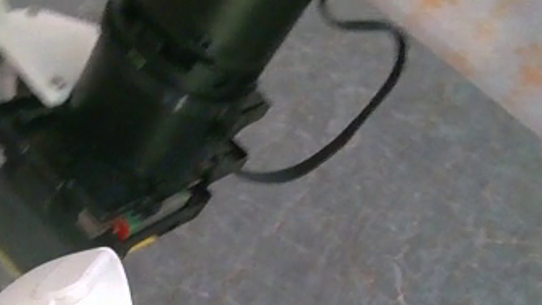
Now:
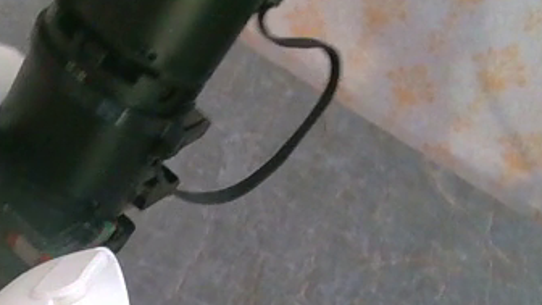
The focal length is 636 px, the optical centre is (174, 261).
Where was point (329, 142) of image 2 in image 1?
[445, 111]
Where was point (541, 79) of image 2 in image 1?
out of view
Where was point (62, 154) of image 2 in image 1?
moved
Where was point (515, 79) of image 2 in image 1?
out of view
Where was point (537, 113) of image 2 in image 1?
out of view
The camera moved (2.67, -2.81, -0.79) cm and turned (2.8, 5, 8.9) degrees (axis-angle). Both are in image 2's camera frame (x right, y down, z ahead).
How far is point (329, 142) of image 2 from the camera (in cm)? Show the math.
In image 1: (445, 111)
Lens distortion: small
With the camera's turn undone = (445, 111) rotated by (-2.8, -5, -8.9) degrees = (357, 113)
Parallax in y = 113 - 142 = -29 px
Pixels from centre = 113 - 261 = -148 px
Depth = (focal length * move down - pixels from centre * move ahead) / parallax = (636 * (-2.81) - (-148) * (-0.79)) / (-29) = (-1787.16 - 116.92) / (-29) = -1904.08 / (-29) = 65.7 cm
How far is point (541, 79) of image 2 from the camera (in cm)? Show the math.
In image 1: out of view, so can't triangulate
Depth: about 63.7 cm
